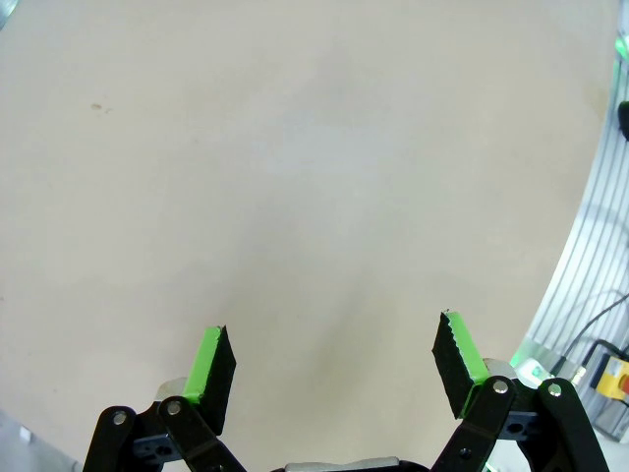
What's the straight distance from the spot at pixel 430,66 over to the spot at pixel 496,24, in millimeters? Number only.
101

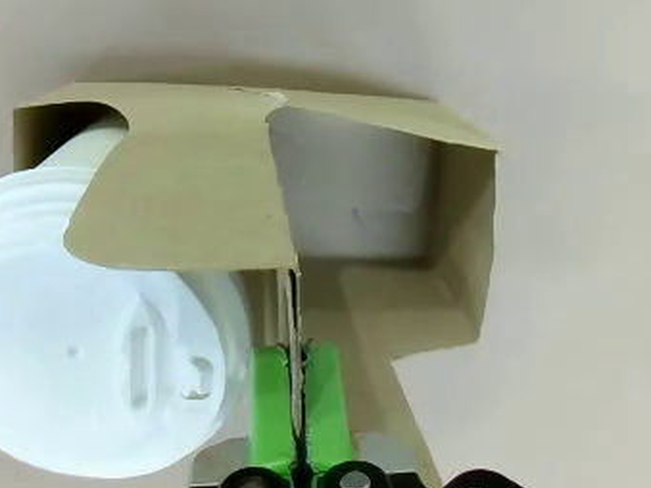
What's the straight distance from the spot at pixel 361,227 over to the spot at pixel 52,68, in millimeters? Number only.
171

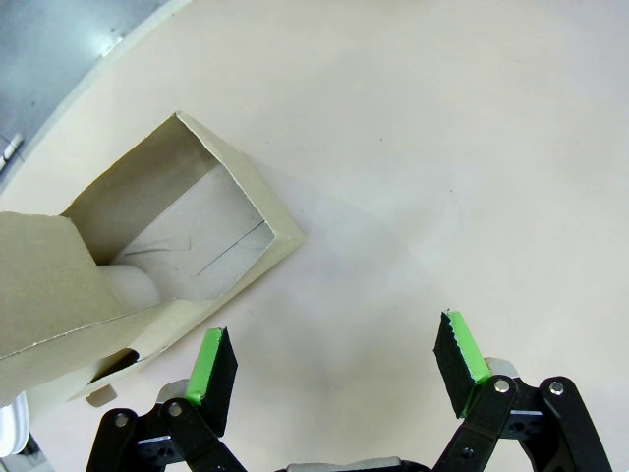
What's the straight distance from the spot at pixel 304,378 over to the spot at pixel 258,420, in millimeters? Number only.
50

